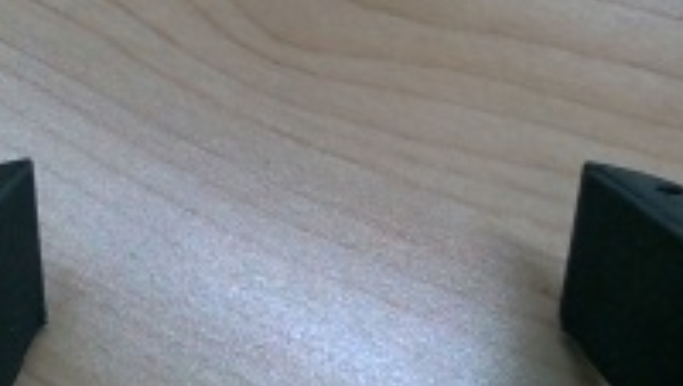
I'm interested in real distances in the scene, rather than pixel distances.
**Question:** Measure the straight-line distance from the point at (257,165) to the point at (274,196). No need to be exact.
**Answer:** 8 mm

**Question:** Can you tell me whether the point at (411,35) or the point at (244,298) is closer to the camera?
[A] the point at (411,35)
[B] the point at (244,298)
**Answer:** B

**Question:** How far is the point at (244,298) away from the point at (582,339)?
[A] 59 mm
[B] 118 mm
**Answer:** A

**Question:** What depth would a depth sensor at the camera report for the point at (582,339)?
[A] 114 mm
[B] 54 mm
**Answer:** A

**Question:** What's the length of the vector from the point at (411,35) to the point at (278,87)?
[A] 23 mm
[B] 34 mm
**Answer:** B

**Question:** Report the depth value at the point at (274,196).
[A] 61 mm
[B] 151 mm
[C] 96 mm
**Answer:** B

